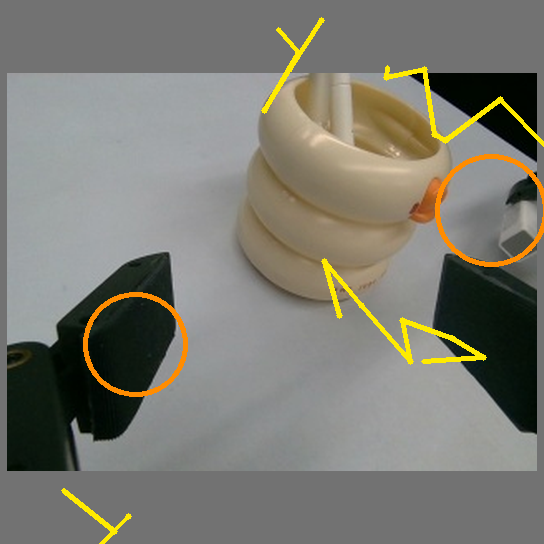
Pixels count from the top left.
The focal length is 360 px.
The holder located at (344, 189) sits 157 mm from the camera.
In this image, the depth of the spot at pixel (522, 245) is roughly 237 mm.
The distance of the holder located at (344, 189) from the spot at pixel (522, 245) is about 161 mm.
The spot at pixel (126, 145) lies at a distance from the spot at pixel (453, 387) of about 281 mm.
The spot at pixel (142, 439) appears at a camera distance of 151 mm.
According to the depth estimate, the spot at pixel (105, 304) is 76 mm from the camera.
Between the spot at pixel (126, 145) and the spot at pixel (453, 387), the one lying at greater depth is the spot at pixel (126, 145).
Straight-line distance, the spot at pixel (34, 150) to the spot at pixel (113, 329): 238 mm.
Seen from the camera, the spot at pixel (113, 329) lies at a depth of 71 mm.
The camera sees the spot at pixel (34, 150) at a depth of 246 mm.
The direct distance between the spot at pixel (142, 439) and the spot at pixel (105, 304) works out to 101 mm.
